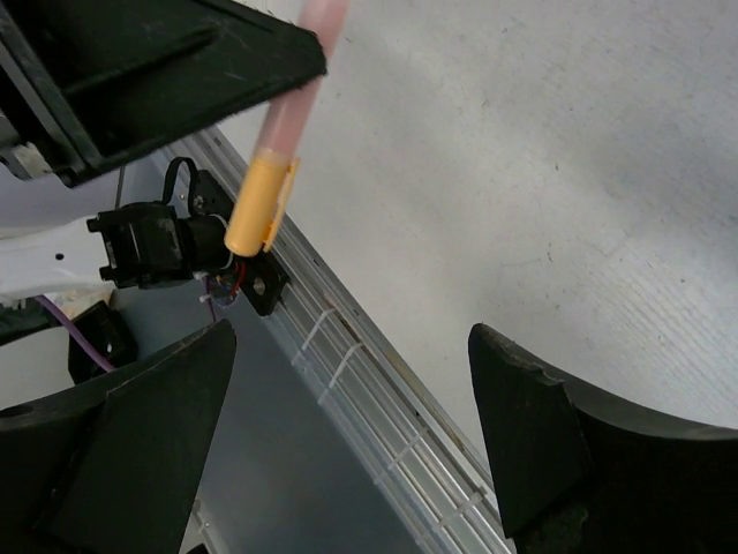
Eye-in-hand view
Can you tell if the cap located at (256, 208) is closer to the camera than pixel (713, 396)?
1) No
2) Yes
2) Yes
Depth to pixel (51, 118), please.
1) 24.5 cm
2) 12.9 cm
2) 12.9 cm
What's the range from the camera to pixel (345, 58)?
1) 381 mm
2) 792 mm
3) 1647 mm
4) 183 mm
1) 381 mm
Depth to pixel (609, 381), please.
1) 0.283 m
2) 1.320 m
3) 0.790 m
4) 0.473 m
1) 0.283 m
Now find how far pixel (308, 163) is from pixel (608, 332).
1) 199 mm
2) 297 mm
2) 297 mm
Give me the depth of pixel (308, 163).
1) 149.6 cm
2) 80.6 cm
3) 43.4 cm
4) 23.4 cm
3) 43.4 cm
